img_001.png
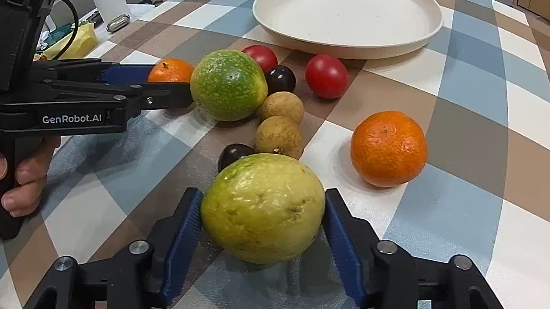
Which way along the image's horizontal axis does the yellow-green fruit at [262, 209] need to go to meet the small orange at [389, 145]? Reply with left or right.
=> right
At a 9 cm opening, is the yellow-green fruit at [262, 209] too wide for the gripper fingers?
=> no
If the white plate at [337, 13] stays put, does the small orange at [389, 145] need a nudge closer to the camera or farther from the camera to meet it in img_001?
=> farther
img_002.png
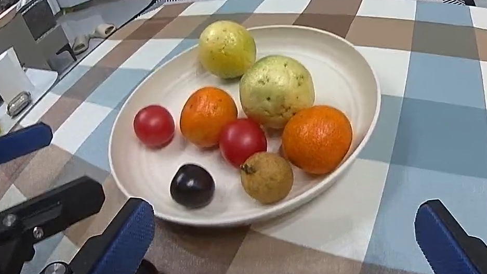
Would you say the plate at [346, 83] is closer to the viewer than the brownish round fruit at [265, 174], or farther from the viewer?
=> farther
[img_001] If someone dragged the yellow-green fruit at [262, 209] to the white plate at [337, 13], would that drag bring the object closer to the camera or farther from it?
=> farther
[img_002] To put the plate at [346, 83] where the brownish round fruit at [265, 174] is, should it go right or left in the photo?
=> left
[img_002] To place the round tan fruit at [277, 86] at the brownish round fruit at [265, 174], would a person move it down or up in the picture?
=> down
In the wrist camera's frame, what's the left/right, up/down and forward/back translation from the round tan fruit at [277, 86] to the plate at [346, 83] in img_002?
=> 5 cm to the right / 1 cm up / 5 cm forward
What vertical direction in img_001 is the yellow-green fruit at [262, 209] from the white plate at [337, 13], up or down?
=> down
